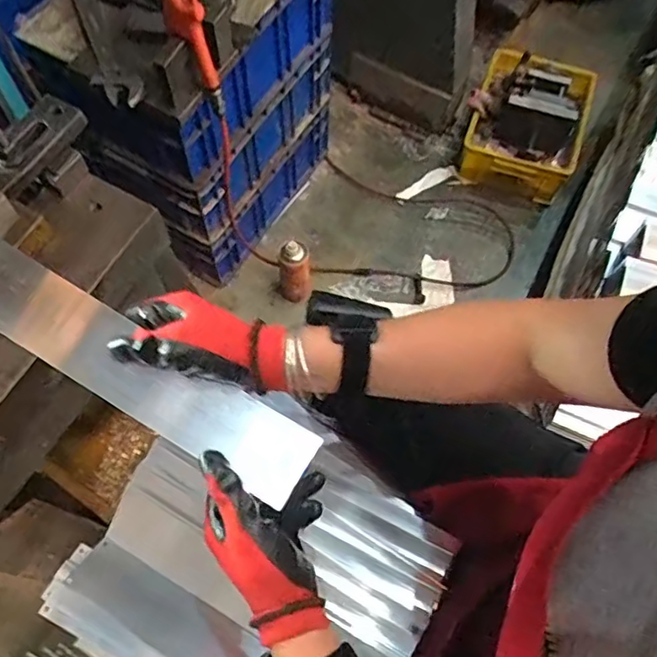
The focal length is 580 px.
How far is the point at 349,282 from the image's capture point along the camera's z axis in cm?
135.2

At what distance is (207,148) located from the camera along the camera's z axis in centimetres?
102.6

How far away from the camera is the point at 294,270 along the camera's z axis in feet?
4.116

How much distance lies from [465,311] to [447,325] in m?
0.018

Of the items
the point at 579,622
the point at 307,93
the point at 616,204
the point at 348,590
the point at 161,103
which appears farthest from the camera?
the point at 307,93

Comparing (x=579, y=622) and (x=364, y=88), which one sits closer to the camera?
(x=579, y=622)

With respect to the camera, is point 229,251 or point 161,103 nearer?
point 161,103

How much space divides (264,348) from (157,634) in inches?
12.40

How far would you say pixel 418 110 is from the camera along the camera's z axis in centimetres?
152.6

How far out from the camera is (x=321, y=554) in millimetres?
561

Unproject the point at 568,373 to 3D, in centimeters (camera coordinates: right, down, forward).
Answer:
(16.5, 3.1, 39.6)

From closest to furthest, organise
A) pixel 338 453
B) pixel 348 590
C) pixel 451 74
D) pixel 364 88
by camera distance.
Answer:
pixel 348 590, pixel 338 453, pixel 451 74, pixel 364 88

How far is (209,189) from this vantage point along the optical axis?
1.084 m

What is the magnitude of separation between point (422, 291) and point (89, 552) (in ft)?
3.074

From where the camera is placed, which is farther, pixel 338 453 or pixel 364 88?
pixel 364 88

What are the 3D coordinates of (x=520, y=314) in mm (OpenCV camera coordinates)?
(139, -9, 421)

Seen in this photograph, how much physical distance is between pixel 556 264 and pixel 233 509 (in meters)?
1.089

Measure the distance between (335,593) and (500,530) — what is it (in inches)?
6.72

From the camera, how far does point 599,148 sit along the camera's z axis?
128.0 cm

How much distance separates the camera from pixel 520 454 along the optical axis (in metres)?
0.583

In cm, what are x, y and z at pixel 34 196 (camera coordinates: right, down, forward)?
(-29.5, -13.1, 59.4)

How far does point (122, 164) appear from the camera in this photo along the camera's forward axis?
3.558ft

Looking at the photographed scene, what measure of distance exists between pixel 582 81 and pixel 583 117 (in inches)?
3.18
